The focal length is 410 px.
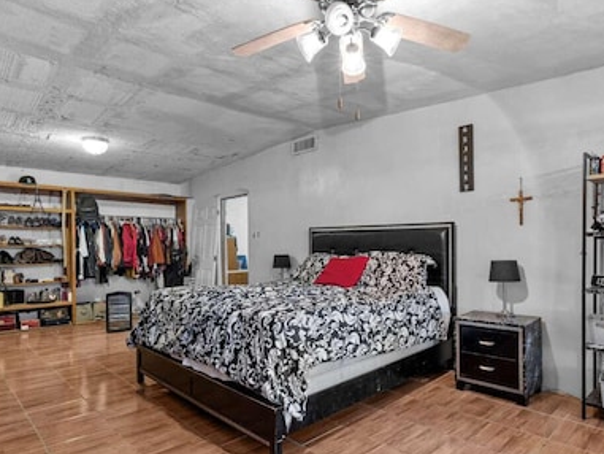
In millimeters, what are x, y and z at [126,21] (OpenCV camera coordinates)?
(-1004, -1189, 2644)

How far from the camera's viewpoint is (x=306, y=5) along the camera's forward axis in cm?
240

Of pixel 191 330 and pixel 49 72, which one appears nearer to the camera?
pixel 191 330

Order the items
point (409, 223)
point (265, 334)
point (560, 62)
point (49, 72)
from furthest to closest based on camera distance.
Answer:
1. point (409, 223)
2. point (49, 72)
3. point (560, 62)
4. point (265, 334)

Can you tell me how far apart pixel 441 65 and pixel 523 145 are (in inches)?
38.4

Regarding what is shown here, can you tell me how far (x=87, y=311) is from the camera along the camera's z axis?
257 inches

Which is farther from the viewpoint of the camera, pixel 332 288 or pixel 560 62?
pixel 332 288

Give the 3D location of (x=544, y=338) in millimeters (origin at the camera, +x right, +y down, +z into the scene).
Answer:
(1971, 906, 3094)

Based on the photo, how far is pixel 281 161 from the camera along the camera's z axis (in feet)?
18.4

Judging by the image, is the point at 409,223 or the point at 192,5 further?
the point at 409,223

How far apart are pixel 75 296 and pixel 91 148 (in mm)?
2790

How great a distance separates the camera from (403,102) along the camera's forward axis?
3922 mm

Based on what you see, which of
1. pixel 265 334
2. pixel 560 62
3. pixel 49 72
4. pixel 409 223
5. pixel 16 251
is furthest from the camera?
pixel 16 251

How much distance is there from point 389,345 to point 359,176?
7.32ft

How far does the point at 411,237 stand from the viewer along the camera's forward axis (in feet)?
13.1

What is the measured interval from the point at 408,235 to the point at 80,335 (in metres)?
4.43

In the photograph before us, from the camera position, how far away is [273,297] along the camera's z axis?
121 inches

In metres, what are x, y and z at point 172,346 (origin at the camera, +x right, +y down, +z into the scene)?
(-0.92, 0.88, 3.08)

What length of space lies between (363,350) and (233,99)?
8.37 ft

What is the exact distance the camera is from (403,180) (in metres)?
4.19

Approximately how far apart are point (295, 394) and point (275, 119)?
314 cm

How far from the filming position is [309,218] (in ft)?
17.1

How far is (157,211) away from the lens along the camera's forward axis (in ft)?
25.4
